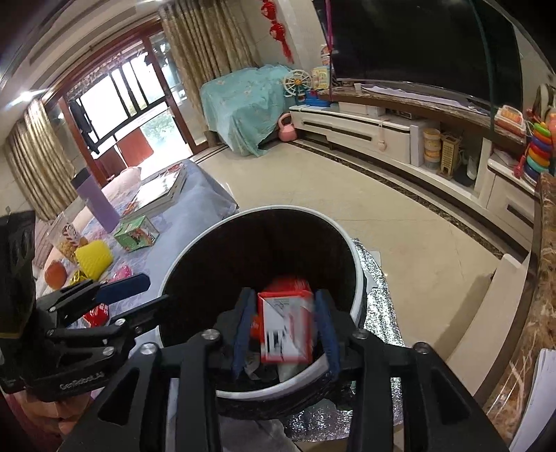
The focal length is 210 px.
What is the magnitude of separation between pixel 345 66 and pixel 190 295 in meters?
1.381

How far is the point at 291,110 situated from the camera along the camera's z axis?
4.693 feet

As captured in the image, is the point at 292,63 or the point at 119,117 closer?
the point at 292,63

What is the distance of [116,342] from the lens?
2.75 inches

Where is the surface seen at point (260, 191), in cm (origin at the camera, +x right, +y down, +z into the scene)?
(-13.3, -27.3, 122.5)

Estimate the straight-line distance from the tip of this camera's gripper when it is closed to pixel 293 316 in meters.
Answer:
0.014

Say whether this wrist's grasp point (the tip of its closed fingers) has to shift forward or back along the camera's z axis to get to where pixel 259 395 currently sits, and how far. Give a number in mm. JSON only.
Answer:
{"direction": "back", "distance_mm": 34}

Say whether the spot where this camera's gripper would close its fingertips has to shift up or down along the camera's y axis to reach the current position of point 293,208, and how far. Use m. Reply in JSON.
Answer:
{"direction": "up", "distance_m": 0.065}

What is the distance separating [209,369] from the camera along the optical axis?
2.44 inches

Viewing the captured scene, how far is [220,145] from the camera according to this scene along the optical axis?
2171 mm

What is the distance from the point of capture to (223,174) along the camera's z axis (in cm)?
155.8

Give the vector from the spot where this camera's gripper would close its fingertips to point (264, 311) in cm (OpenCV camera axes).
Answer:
(-1.3, 1.1, 0.4)

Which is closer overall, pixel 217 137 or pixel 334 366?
pixel 334 366

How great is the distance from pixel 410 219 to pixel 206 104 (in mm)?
2072

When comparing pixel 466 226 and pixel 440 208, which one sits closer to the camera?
pixel 466 226

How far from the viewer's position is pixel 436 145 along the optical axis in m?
0.675

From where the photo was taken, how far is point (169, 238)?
0.935ft

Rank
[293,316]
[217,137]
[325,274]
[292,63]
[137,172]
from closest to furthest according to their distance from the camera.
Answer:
1. [293,316]
2. [325,274]
3. [292,63]
4. [137,172]
5. [217,137]

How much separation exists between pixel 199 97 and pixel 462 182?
238.5 cm

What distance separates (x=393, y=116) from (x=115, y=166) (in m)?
3.704

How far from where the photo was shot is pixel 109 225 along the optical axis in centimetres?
40.5

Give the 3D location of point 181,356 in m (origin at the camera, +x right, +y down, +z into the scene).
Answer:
(-0.040, 0.046, 0.068)

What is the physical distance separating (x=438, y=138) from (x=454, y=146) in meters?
0.080

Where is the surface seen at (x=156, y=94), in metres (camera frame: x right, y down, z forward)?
(-1.975, -2.237, 2.338)

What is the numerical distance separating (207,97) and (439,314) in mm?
2343

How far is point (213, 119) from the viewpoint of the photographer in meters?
1.810

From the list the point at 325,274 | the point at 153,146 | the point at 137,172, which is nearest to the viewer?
the point at 325,274
